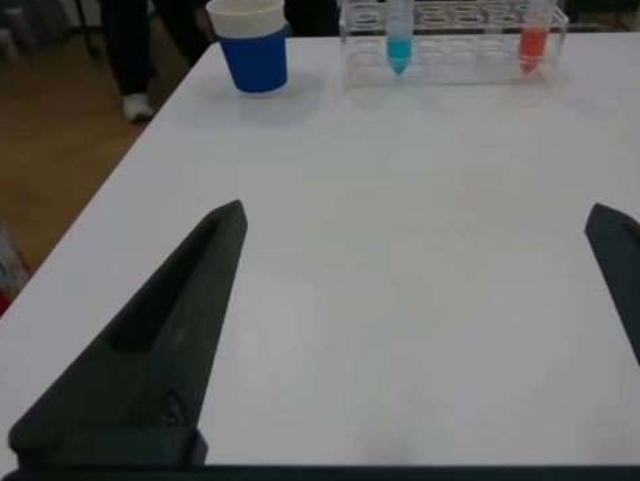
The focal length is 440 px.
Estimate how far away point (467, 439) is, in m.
0.219
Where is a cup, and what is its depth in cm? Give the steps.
Pixel: (245, 12)
Edge pixels: (222, 46), (285, 42)
Span in the image = sqrt((285 - 222)^2 + (46 - 42)^2) = 63 px
True span: about 6.3 cm
Distance = focal length * true span / span in the image = 440 * 6.3 / 63 = 44.0 cm
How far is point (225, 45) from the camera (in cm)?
44.6
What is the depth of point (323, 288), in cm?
28.9
